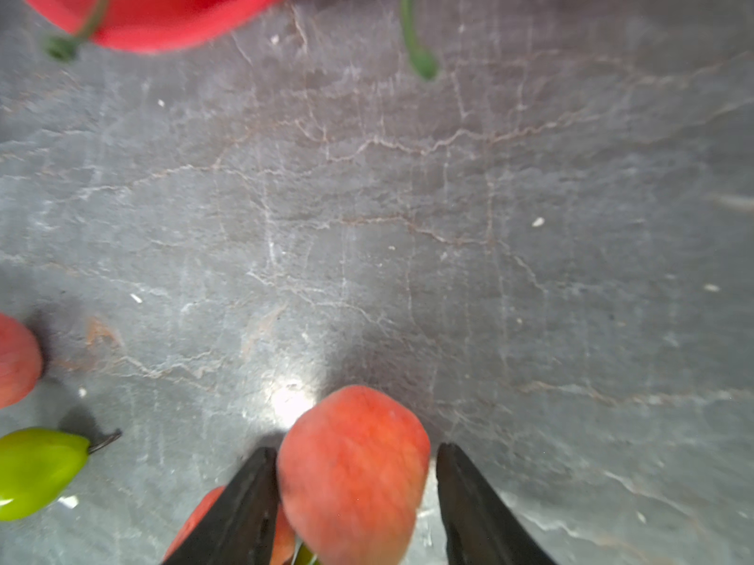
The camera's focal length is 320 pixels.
- Turning the photo upside down by flipping it top to bottom, on which side would the glossy green pear appear, right or left?
- Left.
- If the glossy green pear were pushed to the right in the image, would it end up nearer the photo's centre?
- Yes.
